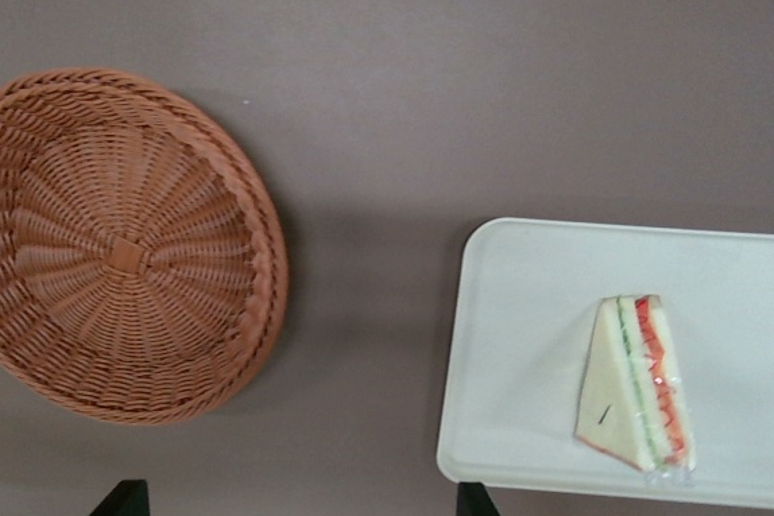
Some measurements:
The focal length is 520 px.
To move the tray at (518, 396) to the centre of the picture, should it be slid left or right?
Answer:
Left
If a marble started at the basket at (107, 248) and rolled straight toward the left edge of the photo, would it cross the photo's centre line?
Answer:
No
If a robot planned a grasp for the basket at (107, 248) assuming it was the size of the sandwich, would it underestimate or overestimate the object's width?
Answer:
Underestimate
